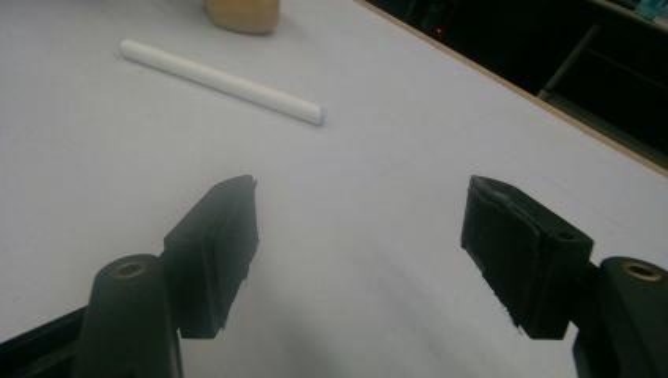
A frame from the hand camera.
Input: Locate a stick with one point.
Output: (219,81)
Input: In this picture, how far from the camera is the surface at (106,158)?
Output: 16.6cm.
